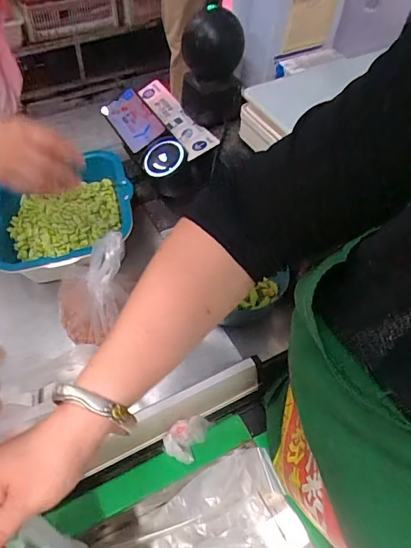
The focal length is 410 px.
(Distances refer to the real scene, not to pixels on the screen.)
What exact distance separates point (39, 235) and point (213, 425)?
0.42 metres

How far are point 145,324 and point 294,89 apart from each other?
1.676 feet

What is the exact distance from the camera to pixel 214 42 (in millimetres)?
694

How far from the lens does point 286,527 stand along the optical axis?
0.59 metres

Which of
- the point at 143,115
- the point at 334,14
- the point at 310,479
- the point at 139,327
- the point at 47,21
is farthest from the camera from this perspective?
the point at 47,21

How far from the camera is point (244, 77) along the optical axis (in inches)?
27.60

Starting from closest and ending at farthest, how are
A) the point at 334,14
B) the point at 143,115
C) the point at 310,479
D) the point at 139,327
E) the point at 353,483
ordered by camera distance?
the point at 353,483
the point at 139,327
the point at 310,479
the point at 334,14
the point at 143,115

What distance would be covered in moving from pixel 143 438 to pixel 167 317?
26.4 centimetres

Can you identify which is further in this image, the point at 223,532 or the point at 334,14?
the point at 334,14

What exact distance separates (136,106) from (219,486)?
0.66 meters

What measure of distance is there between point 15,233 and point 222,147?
373mm

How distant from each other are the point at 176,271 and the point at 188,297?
22 mm

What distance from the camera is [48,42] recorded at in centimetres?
240.9

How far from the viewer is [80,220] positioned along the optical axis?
0.68m

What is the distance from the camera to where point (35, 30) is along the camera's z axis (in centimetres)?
225.8

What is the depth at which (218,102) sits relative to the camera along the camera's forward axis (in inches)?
27.47

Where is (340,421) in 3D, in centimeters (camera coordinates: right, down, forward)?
(8.6, 9.5, 26.2)

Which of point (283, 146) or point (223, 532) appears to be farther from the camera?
point (223, 532)

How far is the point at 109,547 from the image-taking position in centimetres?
53.3

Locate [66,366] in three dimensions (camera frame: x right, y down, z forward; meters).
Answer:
(-0.154, 0.103, 0.444)

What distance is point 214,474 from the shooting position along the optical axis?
0.56 m

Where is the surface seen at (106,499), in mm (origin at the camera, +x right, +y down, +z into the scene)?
(-121, 274, 478)

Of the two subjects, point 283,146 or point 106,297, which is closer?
point 283,146
